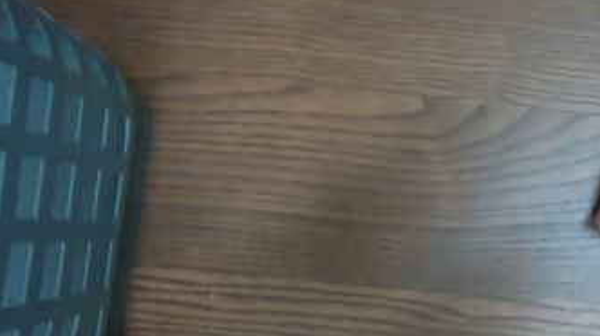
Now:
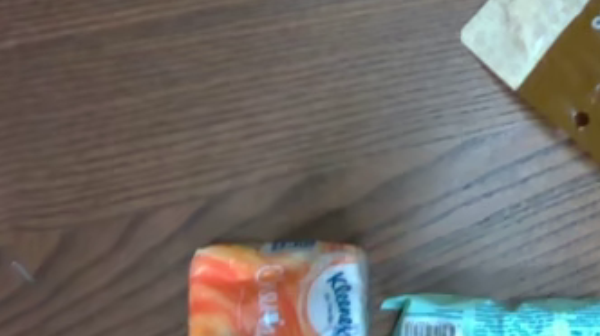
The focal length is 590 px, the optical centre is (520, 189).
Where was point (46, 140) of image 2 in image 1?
[536, 44]
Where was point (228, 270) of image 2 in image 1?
out of view
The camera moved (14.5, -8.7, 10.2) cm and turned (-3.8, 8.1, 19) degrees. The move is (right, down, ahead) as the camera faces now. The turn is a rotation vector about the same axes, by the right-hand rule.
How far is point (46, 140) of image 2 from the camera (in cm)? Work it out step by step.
Same point in image 1: (536, 44)
Lens distortion: too large to triangulate
Estimated depth ≈ 27.4 cm
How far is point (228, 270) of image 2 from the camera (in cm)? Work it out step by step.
Same point in image 1: out of view, so can't triangulate
Estimated depth ≈ 25.9 cm
